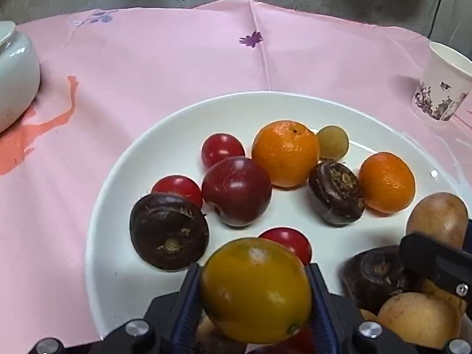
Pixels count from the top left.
Operator: If you measured straight from the paper cup at (451, 74) to the brown fruit at (440, 216) with a ruler, what would you get?
(1) 17.2 inches
(2) 8.7 inches
(3) 4.4 inches
(4) 34.1 inches
Robot: 2
Operator: Do you think the brown fruit at (440, 216) or the paper cup is closer to the camera?
(1) the brown fruit
(2) the paper cup
Robot: 1
Operator: Please work out how wide the dark purple fruit at (167, 225) is.
(1) 1.6 inches
(2) 3.0 inches
Robot: 1
